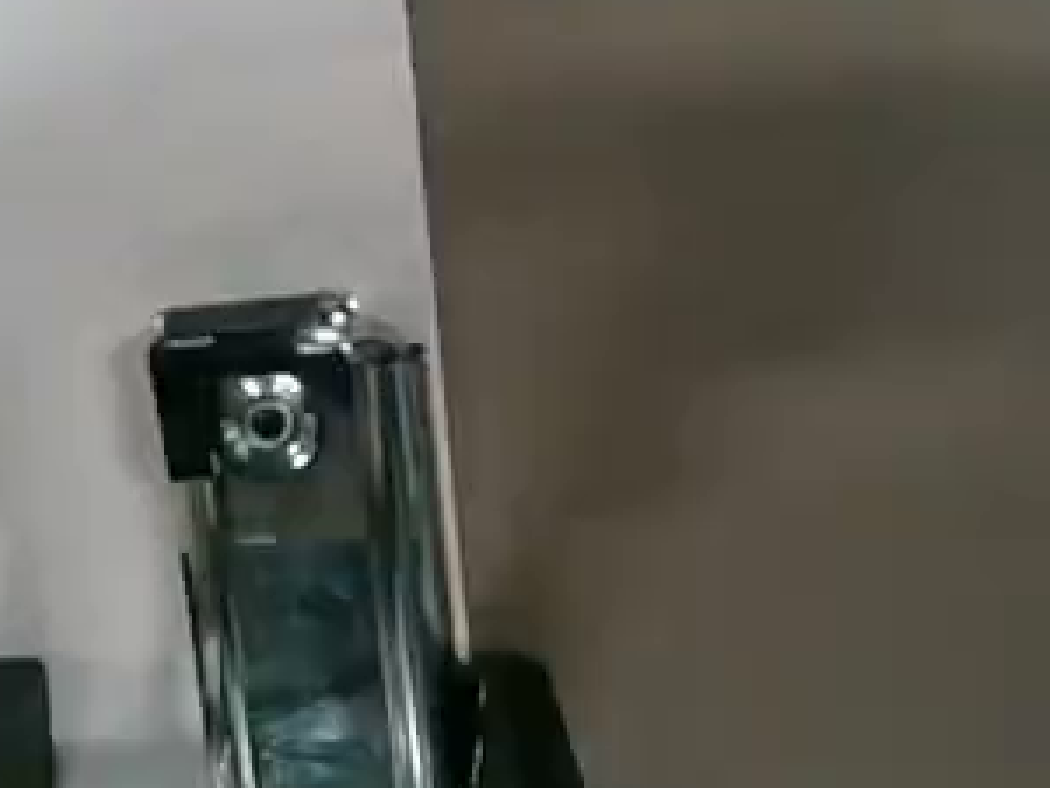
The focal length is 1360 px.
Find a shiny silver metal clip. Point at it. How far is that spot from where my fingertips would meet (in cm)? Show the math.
Where the fingertips would meet: pixel (266, 719), depth ≈ 15.6 cm
Shiny silver metal clip: pixel (299, 408), depth ≈ 13.6 cm
Forward = object depth − fingertip depth = 13.6 − 15.6 = -2.0 cm
Right of the fingertips ≈ 0.4 cm
Down from the fingertips ≈ -3.8 cm
Total distance = √(forward² + right² + down²) = √((-2.0)² + 0.4² + (-3.8)²) = 4.3 cm
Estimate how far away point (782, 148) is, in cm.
13.6
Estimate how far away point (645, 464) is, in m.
0.145
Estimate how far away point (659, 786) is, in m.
0.153
